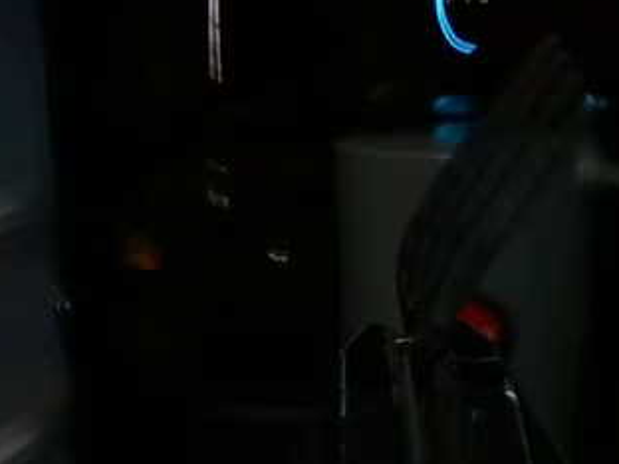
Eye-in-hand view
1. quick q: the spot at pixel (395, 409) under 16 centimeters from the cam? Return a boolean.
true
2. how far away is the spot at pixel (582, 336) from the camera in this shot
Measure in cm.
Close to 36.1 centimeters.
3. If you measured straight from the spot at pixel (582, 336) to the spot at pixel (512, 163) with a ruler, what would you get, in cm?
About 28.5 centimeters.
